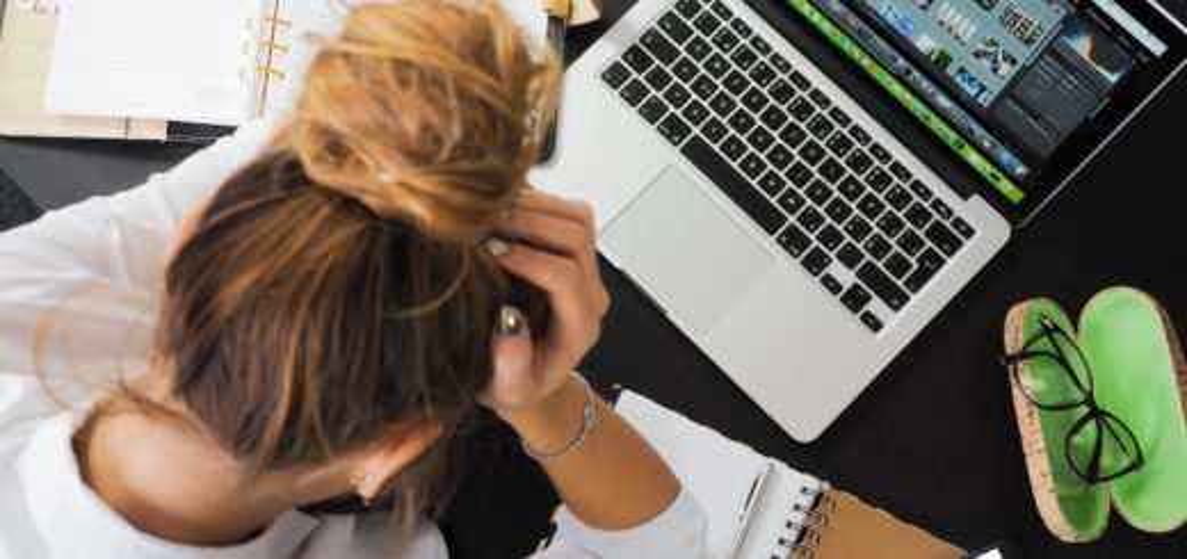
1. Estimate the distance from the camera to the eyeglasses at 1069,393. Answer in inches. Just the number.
40.4
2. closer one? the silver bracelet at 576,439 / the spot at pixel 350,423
spot at pixel 350,423
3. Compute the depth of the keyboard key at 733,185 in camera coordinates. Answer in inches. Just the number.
41.1
